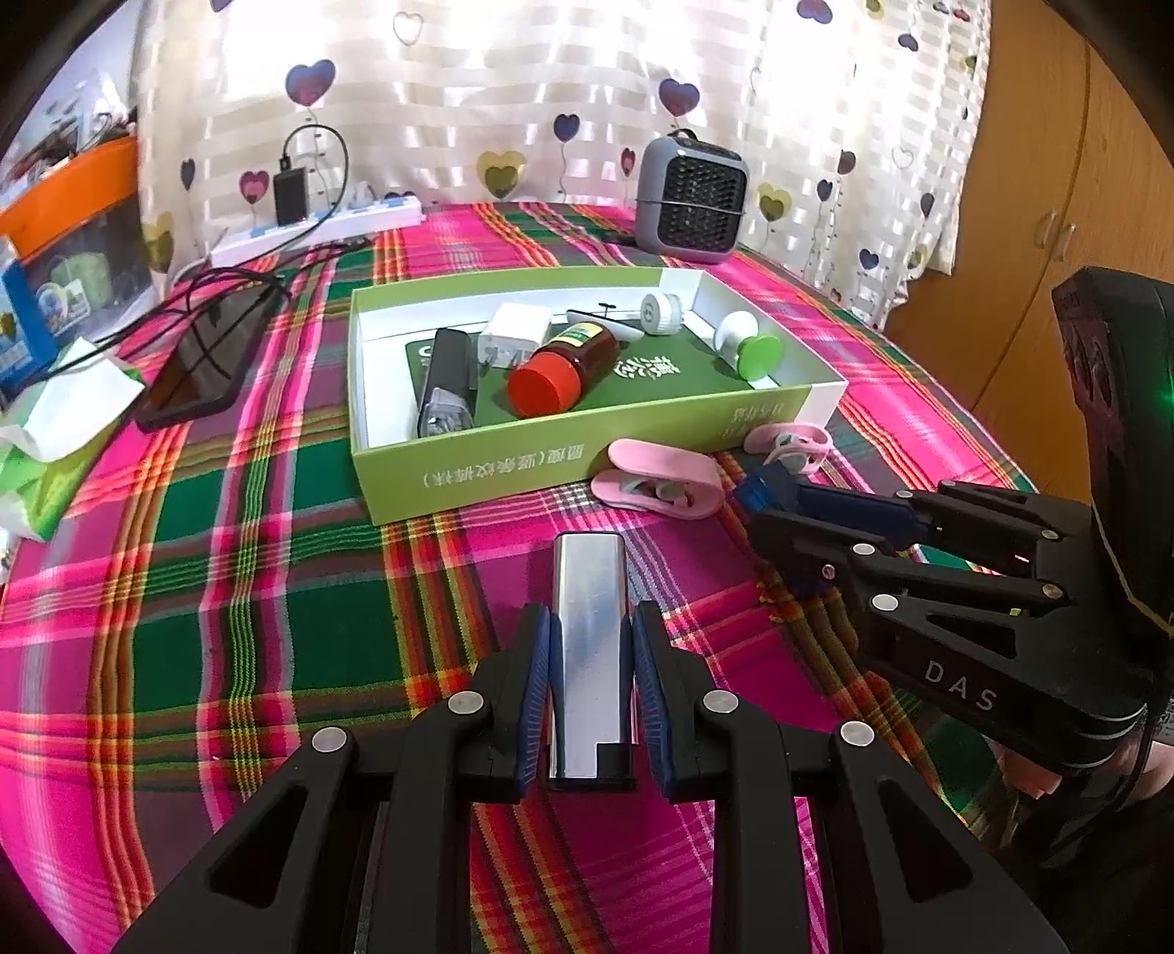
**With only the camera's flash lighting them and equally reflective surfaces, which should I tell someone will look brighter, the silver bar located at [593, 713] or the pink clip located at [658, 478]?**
the silver bar

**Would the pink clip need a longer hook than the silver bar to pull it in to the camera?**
yes

